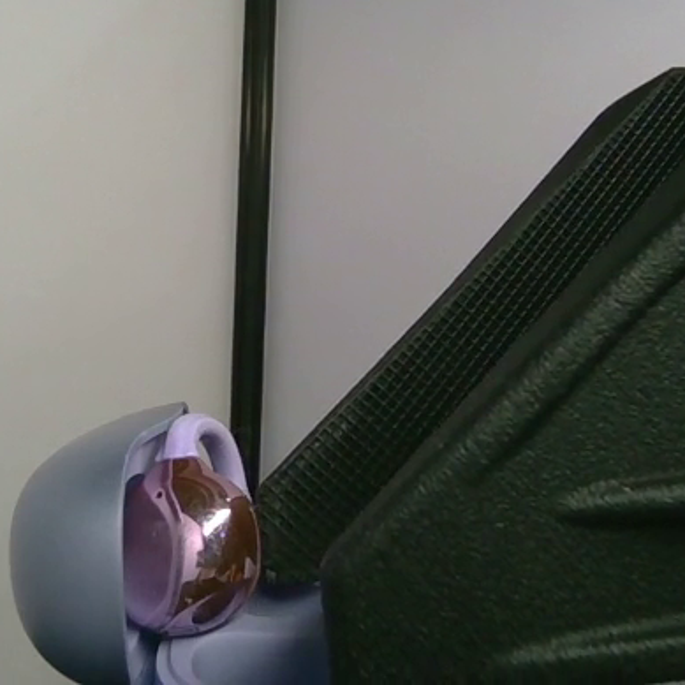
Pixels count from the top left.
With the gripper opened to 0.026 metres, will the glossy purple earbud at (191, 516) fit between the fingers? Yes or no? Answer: yes
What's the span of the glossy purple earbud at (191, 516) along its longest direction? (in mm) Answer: 25 millimetres
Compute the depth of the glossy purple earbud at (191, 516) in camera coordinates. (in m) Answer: 0.084 metres
